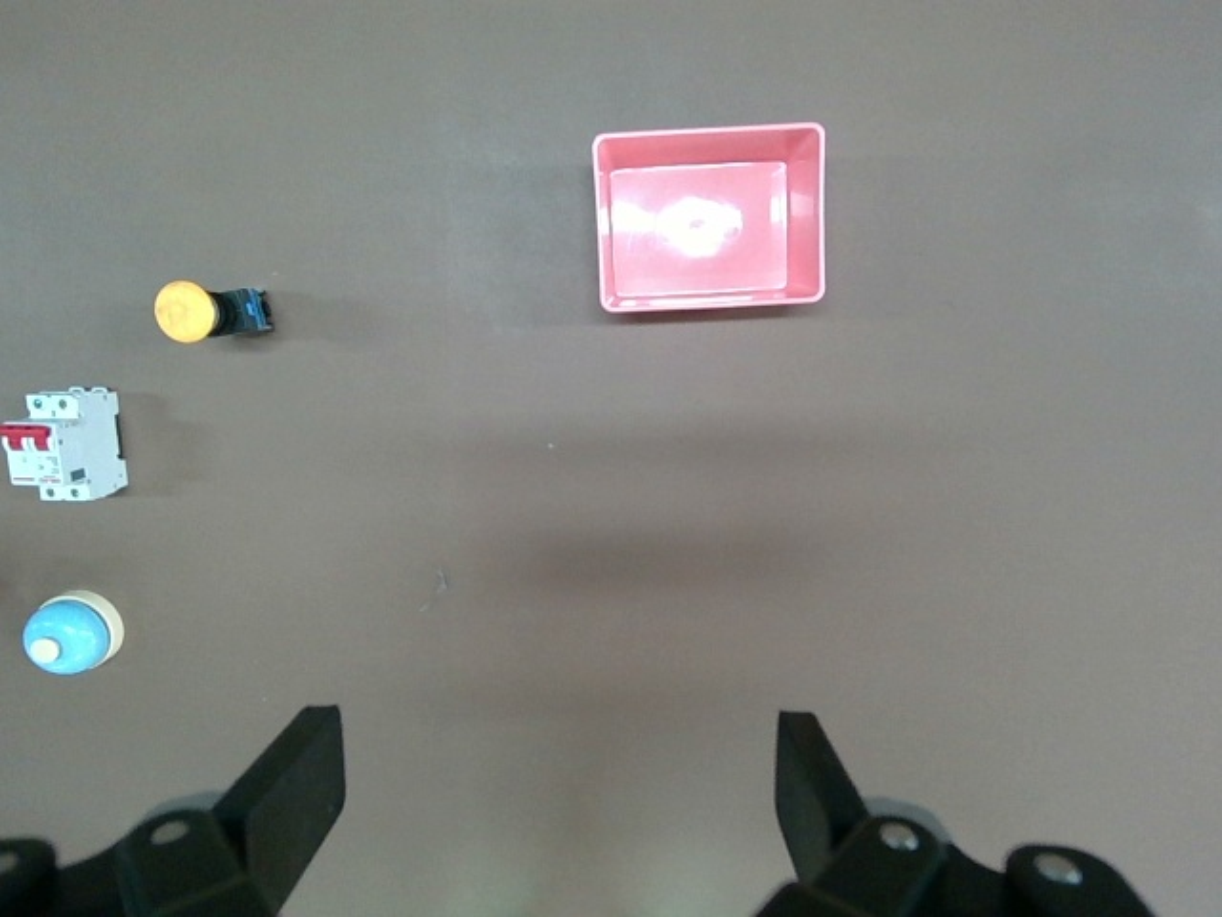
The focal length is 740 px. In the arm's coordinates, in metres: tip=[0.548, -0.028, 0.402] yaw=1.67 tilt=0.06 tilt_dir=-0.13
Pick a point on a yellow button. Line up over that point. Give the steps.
Yellow button: pixel (184, 306)
Spot straight below the gripper: (603, 447)
Gap right in the image ≈ -0.265 m
Gap up in the image ≈ 0.108 m
Image right, in the arm's axes = (cos(yaw), sin(yaw)) = (cos(1.67), sin(1.67)) = (-0.099, 0.995)
Image up, in the arm's axes = (-sin(yaw), cos(yaw)) = (-0.995, -0.099)
Move = gap right · image right + gap up · image up = -0.265 · (-0.099, 0.995) + 0.108 · (-0.995, -0.099) = (-0.081, -0.274) m
New position = tip + move = (0.548, -0.028) + (-0.081, -0.274) = (0.467, -0.302) m
Length of the move = √((-0.081)² + (-0.274)²) = 0.286 m
Already lined up (within 0.02 m)? 0.286 ≥ 0.02, so no
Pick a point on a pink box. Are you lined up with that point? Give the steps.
Pink box: pixel (711, 211)
Spot straight below the gripper: (603, 447)
Gap right in the image ≈ 0.080 m
Gap up in the image ≈ 0.172 m
Image right, in the arm's axes = (cos(yaw), sin(yaw)) = (cos(1.67), sin(1.67)) = (-0.099, 0.995)
Image up, in the arm's axes = (-sin(yaw), cos(yaw)) = (-0.995, -0.099)
Move = gap right · image right + gap up · image up = 0.080 · (-0.099, 0.995) + 0.172 · (-0.995, -0.099) = (-0.179, 0.063) m
New position = tip + move = (0.548, -0.028) + (-0.179, 0.063) = (0.369, 0.035) m
Length of the move = √((-0.179)² + 0.063²) = 0.190 m
Lined up (within 0.02 m)? 0.190 ≥ 0.02, so no
